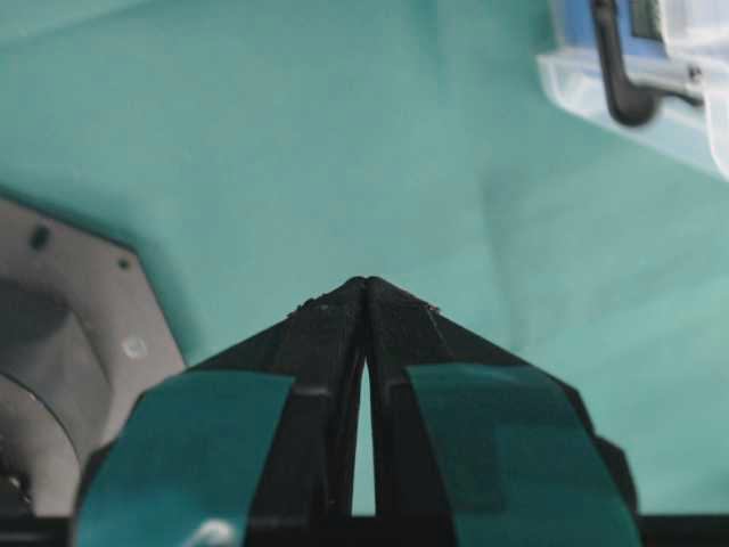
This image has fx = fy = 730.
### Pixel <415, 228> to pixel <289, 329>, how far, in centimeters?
28.5 cm

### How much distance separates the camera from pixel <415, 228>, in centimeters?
40.3 cm

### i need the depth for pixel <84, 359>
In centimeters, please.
38.0 cm

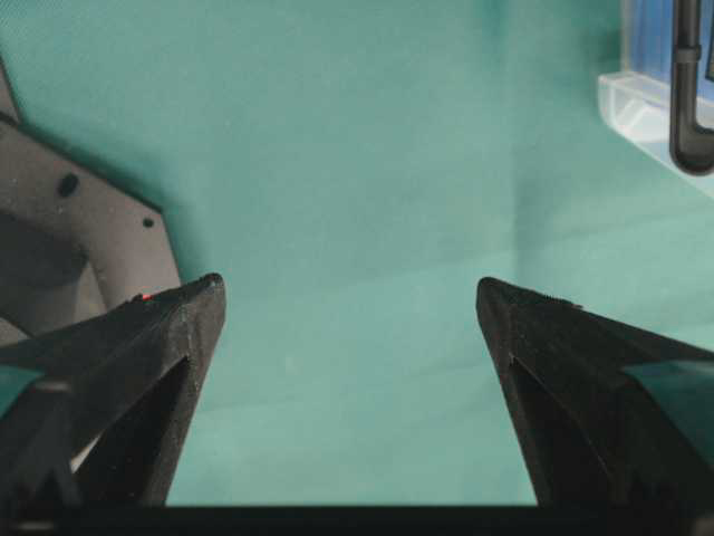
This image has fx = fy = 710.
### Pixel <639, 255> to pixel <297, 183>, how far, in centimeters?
20.6 cm

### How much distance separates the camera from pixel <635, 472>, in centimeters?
9.3 cm

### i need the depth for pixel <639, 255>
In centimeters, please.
41.5 cm

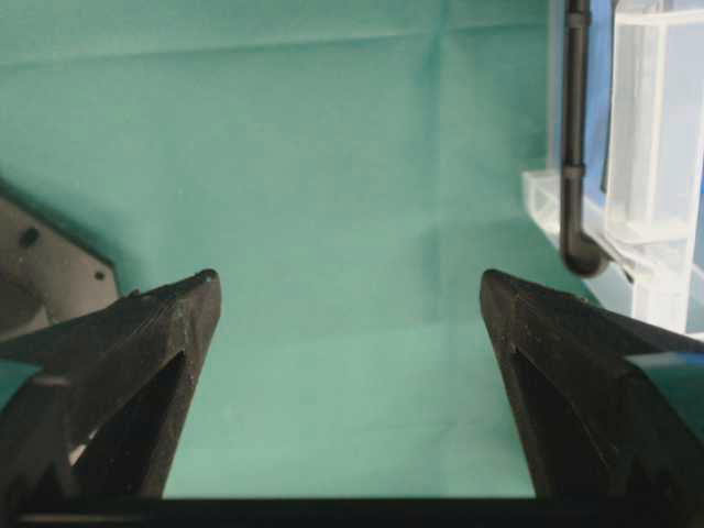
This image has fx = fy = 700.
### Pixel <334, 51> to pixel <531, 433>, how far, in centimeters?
26.9 cm

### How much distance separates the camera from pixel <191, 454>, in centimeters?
45.0 cm

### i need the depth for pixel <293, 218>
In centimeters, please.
39.2 cm

